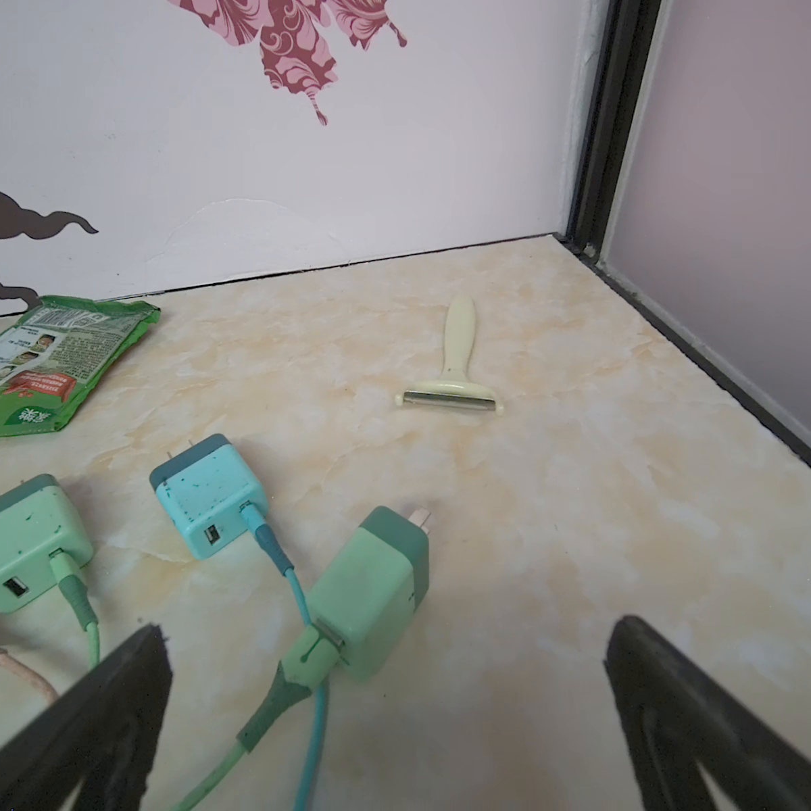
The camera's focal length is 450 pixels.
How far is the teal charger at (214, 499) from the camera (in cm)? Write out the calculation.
Real size ≈ 4.8 cm
Edge pixels: (184, 451), (237, 536)
Size in the image = √((237 - 184)² + (536 - 451)²) = 100 px
Depth = focal length · real size / size in the image = 450 · 4.8 / 100 = 21.6 cm
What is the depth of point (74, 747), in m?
0.07
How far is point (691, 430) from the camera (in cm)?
25.6
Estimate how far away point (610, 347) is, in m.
0.32
